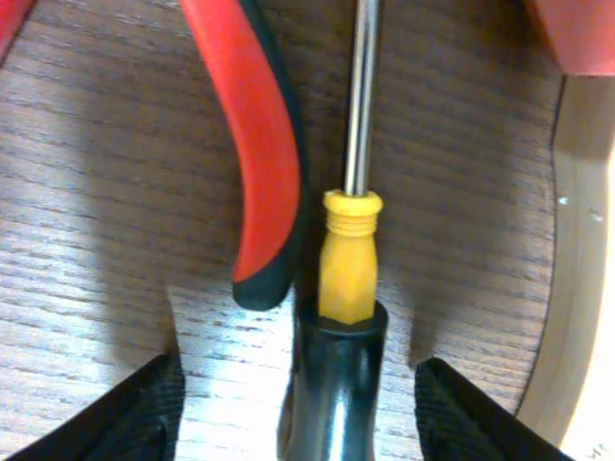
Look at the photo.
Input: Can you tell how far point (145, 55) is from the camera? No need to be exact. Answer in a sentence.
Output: The distance between the lens and point (145, 55) is 7 cm.
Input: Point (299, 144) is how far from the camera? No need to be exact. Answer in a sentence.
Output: The camera is separated from point (299, 144) by 7 cm.
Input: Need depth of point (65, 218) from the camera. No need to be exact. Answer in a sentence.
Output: The camera is separated from point (65, 218) by 8 cm.
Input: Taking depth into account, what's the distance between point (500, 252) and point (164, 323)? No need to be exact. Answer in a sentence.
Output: Measured point to point, point (500, 252) and point (164, 323) are 8 cm apart.
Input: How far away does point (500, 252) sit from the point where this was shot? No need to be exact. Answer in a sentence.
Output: In camera coordinates, point (500, 252) has a depth of 9 cm.
